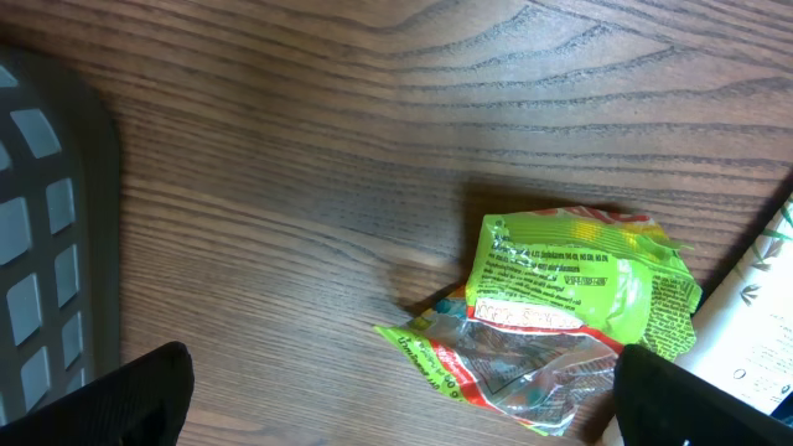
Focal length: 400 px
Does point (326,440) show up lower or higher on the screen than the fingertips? lower
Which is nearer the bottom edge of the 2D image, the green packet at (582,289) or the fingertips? the fingertips
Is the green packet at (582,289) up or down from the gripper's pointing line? down
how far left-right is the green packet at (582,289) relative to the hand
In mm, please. 75 millimetres right
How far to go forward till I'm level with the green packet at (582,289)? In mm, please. 62 millimetres
